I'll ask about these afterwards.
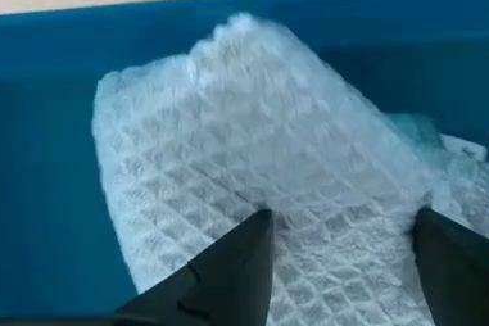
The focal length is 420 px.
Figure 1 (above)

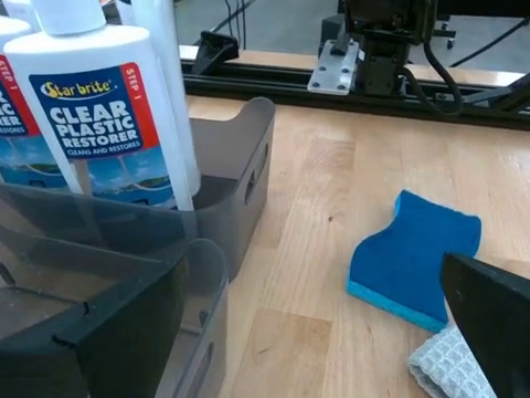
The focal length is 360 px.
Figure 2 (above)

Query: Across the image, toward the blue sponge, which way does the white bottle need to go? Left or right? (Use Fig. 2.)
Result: right
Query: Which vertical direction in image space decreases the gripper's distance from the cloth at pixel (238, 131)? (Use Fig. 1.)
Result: up
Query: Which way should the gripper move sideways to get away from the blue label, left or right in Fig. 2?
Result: right
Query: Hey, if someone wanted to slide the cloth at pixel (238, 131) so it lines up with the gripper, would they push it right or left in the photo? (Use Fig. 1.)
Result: right
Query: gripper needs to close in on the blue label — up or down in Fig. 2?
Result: up
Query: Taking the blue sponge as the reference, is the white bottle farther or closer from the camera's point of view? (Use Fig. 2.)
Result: closer
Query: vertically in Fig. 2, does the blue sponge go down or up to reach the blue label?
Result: up
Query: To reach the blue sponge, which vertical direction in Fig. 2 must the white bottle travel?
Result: down
